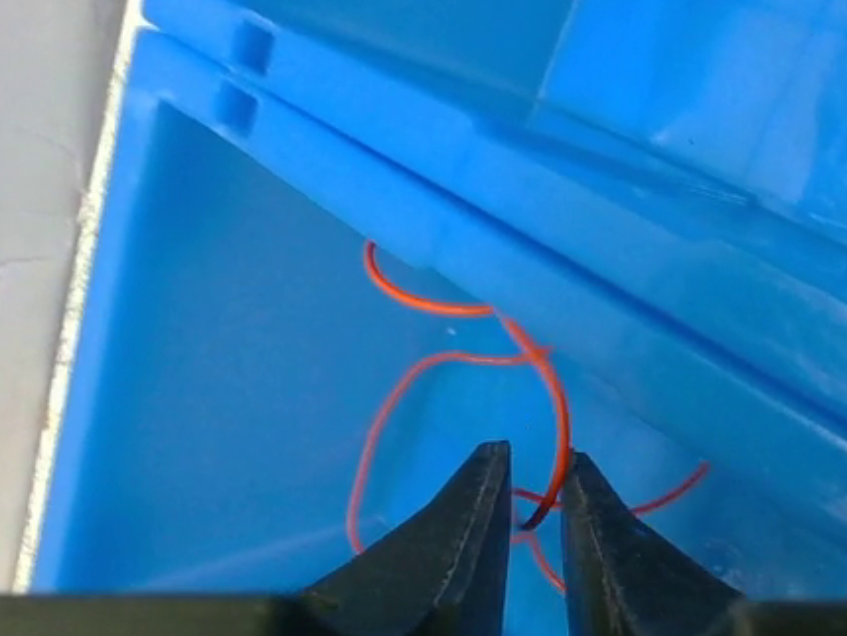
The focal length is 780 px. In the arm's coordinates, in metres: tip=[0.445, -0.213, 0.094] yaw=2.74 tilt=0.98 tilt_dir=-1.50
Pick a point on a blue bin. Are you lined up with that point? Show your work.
Blue bin: pixel (836, 153)
Spot straight below the gripper: (684, 430)
Error right in the image: about 0.038 m
Error up in the image: about 0.068 m
Image right, in the arm's axes = (cos(yaw), sin(yaw)) = (cos(2.74), sin(2.74)) = (-0.920, 0.391)
Image up, in the arm's axes = (-sin(yaw), cos(yaw)) = (-0.391, -0.920)
Move = error right * image right + error up * image up = 0.038 * (-0.920, 0.391) + 0.068 * (-0.391, -0.920) = (-0.062, -0.048) m
Target = tip + move = (0.445, -0.213) + (-0.062, -0.048) = (0.383, -0.261) m
Length of the move = sqrt((-0.062)^2 + (-0.048)^2) = 0.078 m
Lined up (within 0.02 m)? 0.078 >= 0.02, so no
